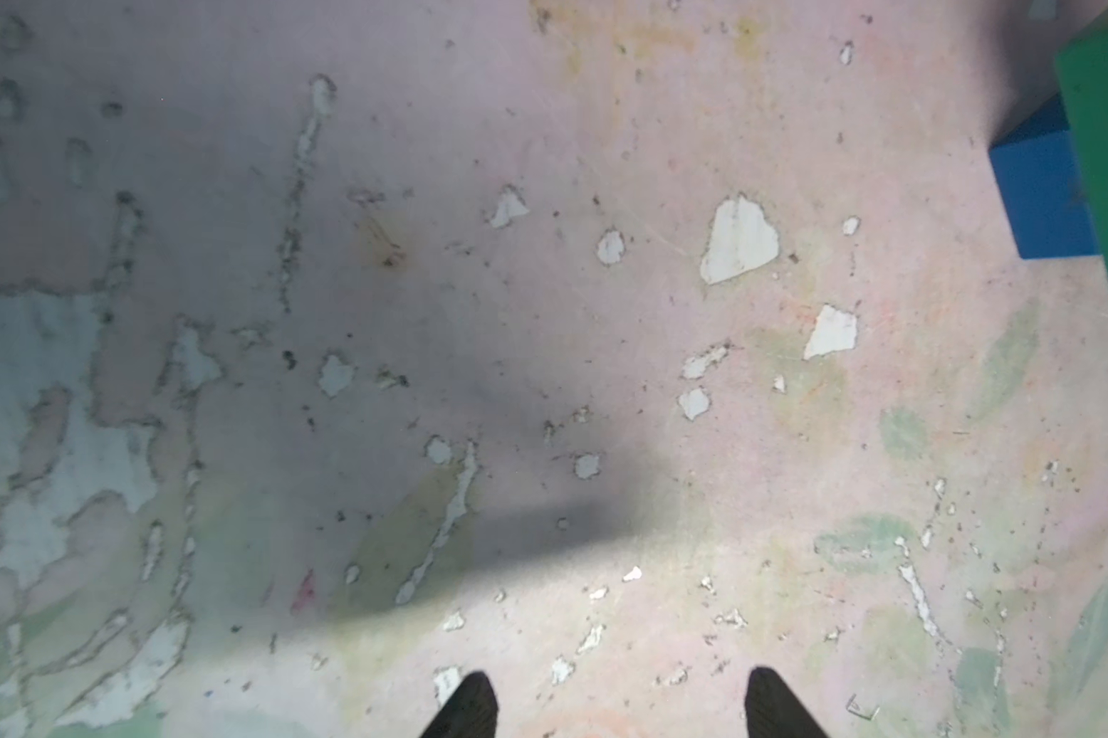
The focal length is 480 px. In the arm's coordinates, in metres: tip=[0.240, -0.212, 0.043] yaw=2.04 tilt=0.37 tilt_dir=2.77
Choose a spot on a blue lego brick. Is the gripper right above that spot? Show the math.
Blue lego brick: at (1035, 168)
Spot straight below the gripper: (588, 588)
Offset right in the image: about 0.110 m
Offset up in the image: about 0.097 m
Image right, in the arm's axes = (cos(yaw), sin(yaw)) = (cos(2.04), sin(2.04)) = (-0.452, 0.892)
Image up, in the arm's axes = (-sin(yaw), cos(yaw)) = (-0.892, -0.452)
Move = offset right * image right + offset up * image up = 0.110 * (-0.452, 0.892) + 0.097 * (-0.892, -0.452) = (-0.136, 0.054) m
Goal = tip + move = (0.240, -0.212) + (-0.136, 0.054) = (0.104, -0.158) m
Distance to move = sqrt((-0.136)^2 + 0.054^2) = 0.146 m
Lined up (within 0.02 m)? 0.146 >= 0.02, so no
